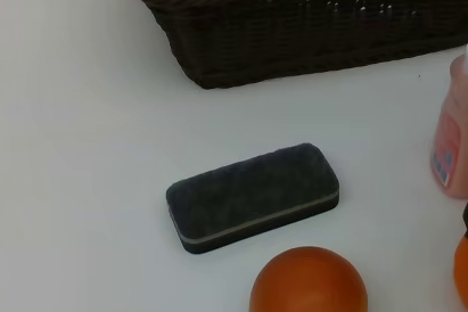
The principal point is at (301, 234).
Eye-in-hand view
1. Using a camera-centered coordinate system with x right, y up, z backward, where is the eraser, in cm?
(-3.1, 2.5, -45.7)
